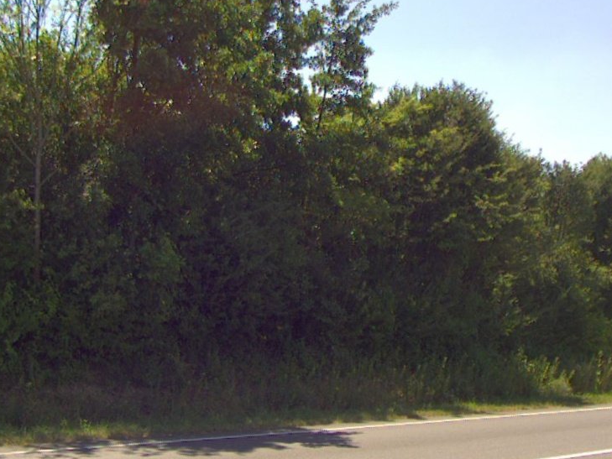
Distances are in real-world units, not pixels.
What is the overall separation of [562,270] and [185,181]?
15.9m

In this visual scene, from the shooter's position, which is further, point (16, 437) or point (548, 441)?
point (548, 441)

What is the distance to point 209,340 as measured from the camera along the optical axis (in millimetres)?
16875

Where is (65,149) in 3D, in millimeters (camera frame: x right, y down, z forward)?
(-4774, -1527, 16223)

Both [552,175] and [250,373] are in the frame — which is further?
[552,175]

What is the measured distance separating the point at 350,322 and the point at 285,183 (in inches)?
147

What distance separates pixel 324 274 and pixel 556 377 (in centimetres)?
831

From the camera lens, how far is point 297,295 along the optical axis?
61.5ft

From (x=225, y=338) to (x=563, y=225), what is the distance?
640 inches

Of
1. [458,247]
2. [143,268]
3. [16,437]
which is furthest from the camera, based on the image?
[458,247]

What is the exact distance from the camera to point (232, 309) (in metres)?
17.8

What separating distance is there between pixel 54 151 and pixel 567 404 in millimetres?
11652

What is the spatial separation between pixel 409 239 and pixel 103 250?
34.3ft

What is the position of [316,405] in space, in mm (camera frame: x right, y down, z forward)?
(211, 3284, 15928)

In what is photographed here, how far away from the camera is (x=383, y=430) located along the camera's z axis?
12.1 meters

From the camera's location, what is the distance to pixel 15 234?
45.4 ft

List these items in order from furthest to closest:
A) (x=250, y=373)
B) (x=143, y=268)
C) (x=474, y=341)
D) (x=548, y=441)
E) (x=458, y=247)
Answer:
(x=474, y=341) > (x=458, y=247) > (x=250, y=373) > (x=143, y=268) > (x=548, y=441)

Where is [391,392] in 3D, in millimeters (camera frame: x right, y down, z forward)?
(1920, 3569, 18947)

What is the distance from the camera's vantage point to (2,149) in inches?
570

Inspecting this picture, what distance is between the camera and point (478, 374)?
21.4 m

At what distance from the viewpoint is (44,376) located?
1381 centimetres

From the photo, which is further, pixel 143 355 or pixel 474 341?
pixel 474 341

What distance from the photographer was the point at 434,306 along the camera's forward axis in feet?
72.7
